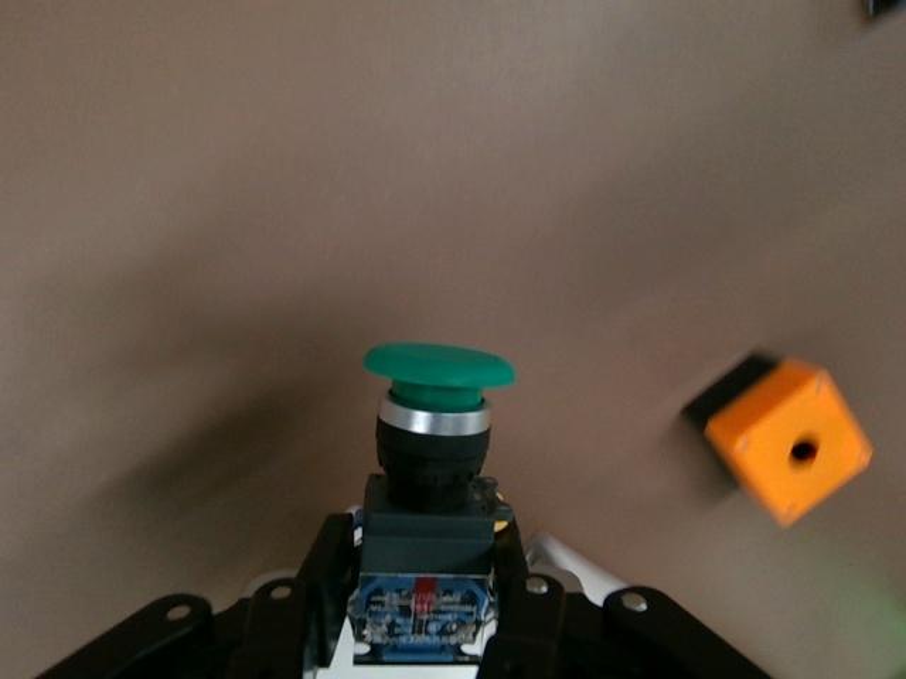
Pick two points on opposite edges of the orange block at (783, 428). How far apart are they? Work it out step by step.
Real span: about 8.8 cm
Edge pixels: (751, 386), (832, 493)
Apparent span = sqrt((832 - 751)^2 + (493 - 386)^2) = 134 px
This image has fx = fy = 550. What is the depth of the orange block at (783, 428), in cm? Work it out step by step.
Depth = focal length * real span / apparent span = 550 * 8.8 / 134 = 36.1 cm
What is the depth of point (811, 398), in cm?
34.1
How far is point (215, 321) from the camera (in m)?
0.34
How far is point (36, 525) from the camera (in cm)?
34.9
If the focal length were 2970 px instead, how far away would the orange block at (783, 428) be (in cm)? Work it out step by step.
Depth = focal length * real span / apparent span = 2970 * 8.8 / 134 = 195.0 cm
